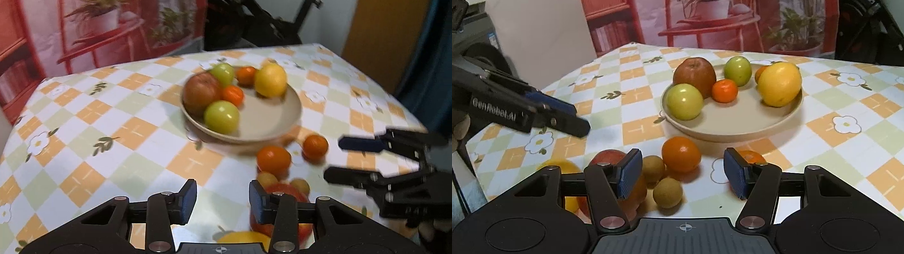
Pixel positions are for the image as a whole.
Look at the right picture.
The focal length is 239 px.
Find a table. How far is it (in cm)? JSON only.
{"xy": [869, 117], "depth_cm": 24.6}
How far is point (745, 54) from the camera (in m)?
0.52
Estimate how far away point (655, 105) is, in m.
0.38
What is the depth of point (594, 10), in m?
0.86
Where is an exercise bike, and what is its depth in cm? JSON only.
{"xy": [864, 10], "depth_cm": 90.0}
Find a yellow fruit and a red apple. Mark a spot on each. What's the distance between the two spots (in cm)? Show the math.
Yellow fruit: pixel (567, 166), depth: about 19.7 cm
Red apple: pixel (694, 75), depth: about 32.8 cm
Gap in the image plane: about 15.4 cm
Depth gap = 32.8 - 19.7 = 13.1 cm
Straight-line distance = sqrt(gap in the image plane^2 + depth gap^2) = sqrt(15.4^2 + 13.1^2) = 20.2 cm
